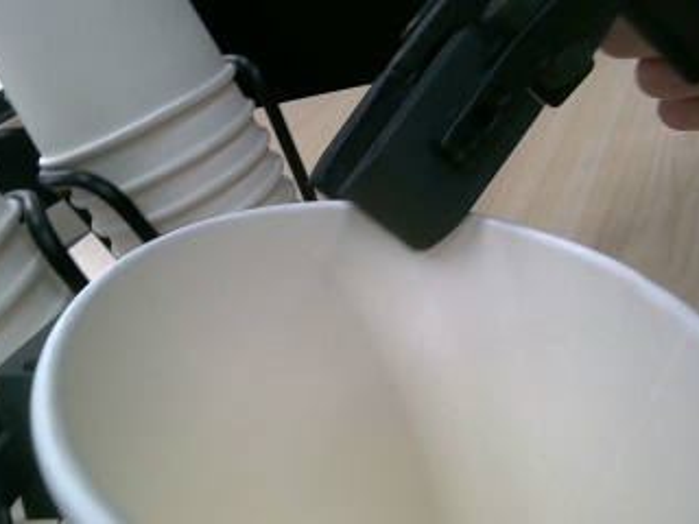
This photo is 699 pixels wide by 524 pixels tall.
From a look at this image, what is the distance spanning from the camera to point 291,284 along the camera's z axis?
0.093 m

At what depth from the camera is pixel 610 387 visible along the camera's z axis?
0.078 m

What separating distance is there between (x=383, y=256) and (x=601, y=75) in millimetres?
346

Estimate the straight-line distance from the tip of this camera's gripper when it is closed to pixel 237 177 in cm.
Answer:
9.4

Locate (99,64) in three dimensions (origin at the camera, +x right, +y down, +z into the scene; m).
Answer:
(-0.083, -0.066, 0.151)

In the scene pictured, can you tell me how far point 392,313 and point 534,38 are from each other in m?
0.058

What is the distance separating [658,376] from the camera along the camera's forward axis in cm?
7.2

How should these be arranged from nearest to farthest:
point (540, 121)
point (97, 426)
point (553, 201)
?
point (97, 426)
point (553, 201)
point (540, 121)

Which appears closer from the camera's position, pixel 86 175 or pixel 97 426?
pixel 97 426

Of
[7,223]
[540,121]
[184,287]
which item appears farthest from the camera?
[540,121]

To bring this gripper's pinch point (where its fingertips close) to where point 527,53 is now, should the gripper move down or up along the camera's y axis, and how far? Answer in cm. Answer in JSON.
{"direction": "up", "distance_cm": 4.7}

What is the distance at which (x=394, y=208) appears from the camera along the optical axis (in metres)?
0.103

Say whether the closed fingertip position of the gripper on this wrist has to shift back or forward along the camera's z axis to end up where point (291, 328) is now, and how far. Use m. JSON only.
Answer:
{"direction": "back", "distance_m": 0.020}

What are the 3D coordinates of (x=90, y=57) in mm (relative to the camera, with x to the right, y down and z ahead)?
(-86, -68, 149)

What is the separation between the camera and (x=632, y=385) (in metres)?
0.075

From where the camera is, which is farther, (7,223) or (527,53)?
(7,223)

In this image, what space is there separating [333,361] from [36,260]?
110mm

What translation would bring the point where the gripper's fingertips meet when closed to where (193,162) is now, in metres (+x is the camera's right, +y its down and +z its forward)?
(-0.059, -0.045, 0.060)

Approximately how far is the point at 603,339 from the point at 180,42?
0.537 ft

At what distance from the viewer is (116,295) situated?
0.243 ft

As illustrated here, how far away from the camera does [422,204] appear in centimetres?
10.2

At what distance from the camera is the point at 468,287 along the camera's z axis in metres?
0.092

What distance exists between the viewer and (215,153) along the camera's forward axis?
7.05 inches

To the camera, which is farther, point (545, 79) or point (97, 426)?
point (545, 79)

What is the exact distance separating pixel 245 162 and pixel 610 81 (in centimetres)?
28.7

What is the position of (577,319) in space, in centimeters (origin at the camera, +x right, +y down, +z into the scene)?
(3.8, 1.0, 8.3)

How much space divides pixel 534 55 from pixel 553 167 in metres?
0.215
